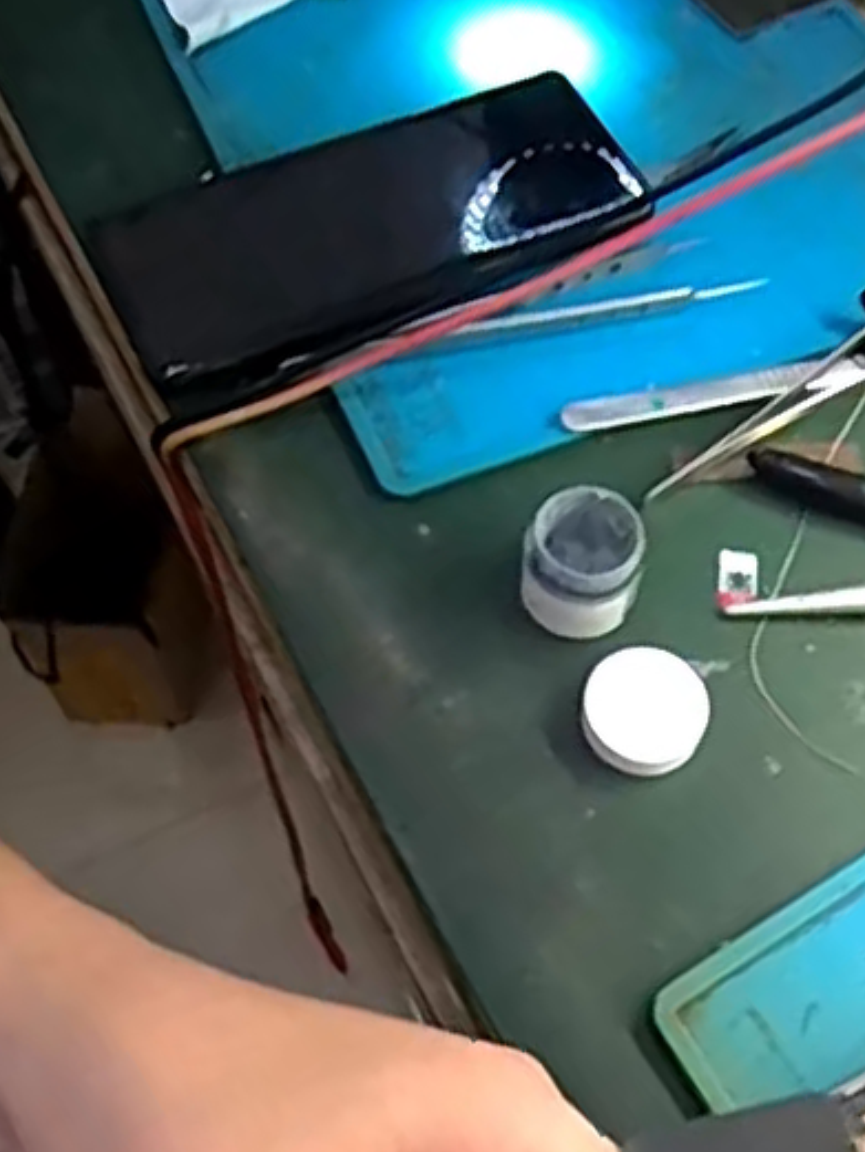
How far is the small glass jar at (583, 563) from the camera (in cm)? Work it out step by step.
Edge pixels: (582, 485), (582, 642)
Actual size parallel to the image plane ~ 4.2 cm
Apparent size = 642 - 485 = 157 px
Focal length ~ 1260 px
Distance from the camera = focal length * actual size / apparent size = 1260 * 4.2 / 157 = 33.7 cm
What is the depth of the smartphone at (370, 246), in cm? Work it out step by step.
Edge pixels: (127, 335), (606, 128)
Actual size parallel to the image plane ~ 16.7 cm
Apparent size = sqrt((606 - 127)**2 + (335 - 128)**2) = 522 px
Distance from the camera = focal length * actual size / apparent size = 1260 * 16.7 / 522 = 40.3 cm
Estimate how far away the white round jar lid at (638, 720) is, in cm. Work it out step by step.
Edge pixels: (645, 645), (645, 779)
Actual size parallel to the image plane ~ 3.4 cm
Apparent size = 779 - 645 = 134 px
Distance from the camera = focal length * actual size / apparent size = 1260 * 3.4 / 134 = 32.0 cm
